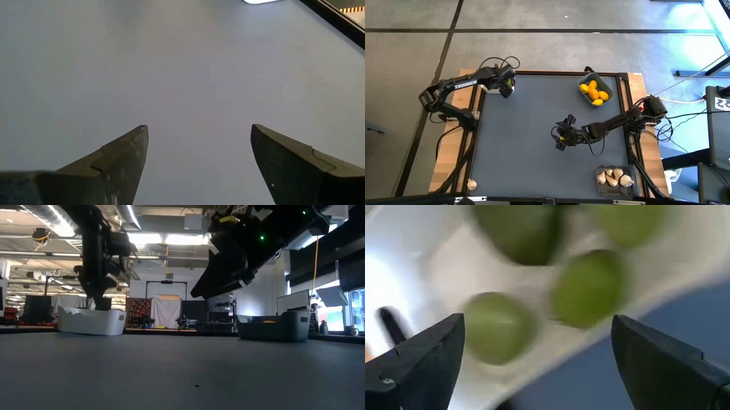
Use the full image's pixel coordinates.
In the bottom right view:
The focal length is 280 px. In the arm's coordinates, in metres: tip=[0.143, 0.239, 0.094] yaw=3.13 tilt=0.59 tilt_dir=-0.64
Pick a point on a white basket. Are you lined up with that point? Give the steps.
White basket: at (397, 231)
Spot straight below the gripper: (580, 311)
Offset right in the image ≈ -0.127 m
Offset up in the image ≈ 0.051 m
Image right, in the arm's axes = (cos(yaw), sin(yaw)) = (cos(3.13), sin(3.13)) = (-1.000, 0.012)
Image up, in the arm's axes = (-sin(yaw), cos(yaw)) = (-0.012, -1.000)
Move = offset right × image right + offset up × image up = -0.127 × (-1.000, 0.012) + 0.051 × (-0.012, -1.000) = (0.126, -0.053) m
Goal = tip + move = (0.143, 0.239) + (0.126, -0.053) = (0.269, 0.186) m
Distance to move = √(0.126² + (-0.053)²) = 0.137 m
Lined up (within 0.02 m)? 0.137 ≥ 0.02, so no
